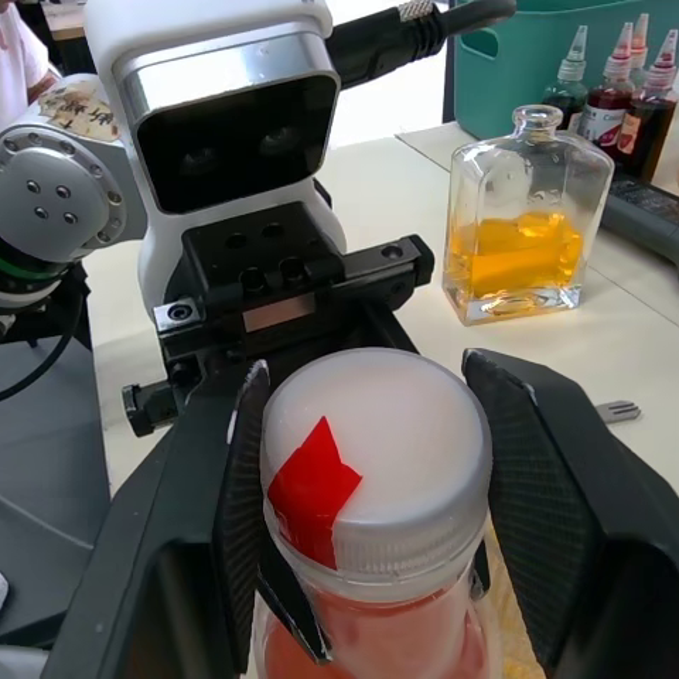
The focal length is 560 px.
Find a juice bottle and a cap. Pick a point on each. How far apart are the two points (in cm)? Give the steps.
Juice bottle: pixel (611, 98), depth ≈ 51.9 cm
Cap: pixel (375, 453), depth ≈ 8.1 cm
Offset across the image ≈ 36.5 cm
Depth offset = 51.9 - 8.1 = 43.8 cm
Total distance = √(offset across the image² + depth offset²) = √(36.5² + 43.8²) = 57.0 cm
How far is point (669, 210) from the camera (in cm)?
45.7
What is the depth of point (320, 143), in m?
0.13
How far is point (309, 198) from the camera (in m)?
0.15
